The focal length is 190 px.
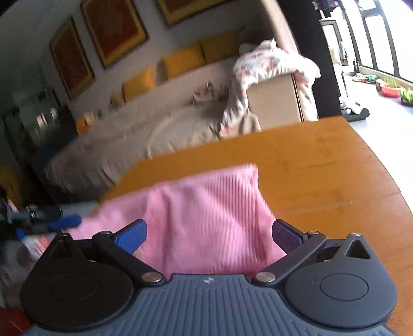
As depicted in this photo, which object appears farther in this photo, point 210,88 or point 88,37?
point 88,37

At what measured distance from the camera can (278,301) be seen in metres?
0.042

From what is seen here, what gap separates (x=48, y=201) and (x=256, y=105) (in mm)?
2635

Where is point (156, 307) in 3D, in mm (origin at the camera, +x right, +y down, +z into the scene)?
(-14, 35, 41)

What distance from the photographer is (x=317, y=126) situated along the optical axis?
0.353m

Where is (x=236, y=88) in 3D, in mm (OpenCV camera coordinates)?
(112, -361, 742)

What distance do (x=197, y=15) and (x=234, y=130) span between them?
124.6 cm

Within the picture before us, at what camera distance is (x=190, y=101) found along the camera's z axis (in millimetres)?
1464

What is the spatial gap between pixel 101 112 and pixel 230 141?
7.458 ft

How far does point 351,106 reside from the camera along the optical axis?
50.34 inches

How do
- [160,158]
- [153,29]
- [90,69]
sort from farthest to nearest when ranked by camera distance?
[90,69]
[153,29]
[160,158]

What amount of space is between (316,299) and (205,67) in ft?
5.155

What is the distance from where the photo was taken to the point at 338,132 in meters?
0.306

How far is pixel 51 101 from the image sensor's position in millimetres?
2085

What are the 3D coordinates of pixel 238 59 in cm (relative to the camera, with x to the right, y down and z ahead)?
(14.1, -54.7, 78.1)

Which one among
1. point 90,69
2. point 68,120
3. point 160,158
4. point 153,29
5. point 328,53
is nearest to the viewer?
point 160,158

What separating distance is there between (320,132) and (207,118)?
28.65 inches

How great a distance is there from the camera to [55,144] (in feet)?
6.308

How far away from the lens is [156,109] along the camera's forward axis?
5.272 ft

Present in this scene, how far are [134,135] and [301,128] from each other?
4.396ft

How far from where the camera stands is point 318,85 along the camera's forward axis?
1.049m

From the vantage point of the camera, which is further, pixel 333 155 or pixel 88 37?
pixel 88 37

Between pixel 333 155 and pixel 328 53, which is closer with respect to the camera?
pixel 333 155
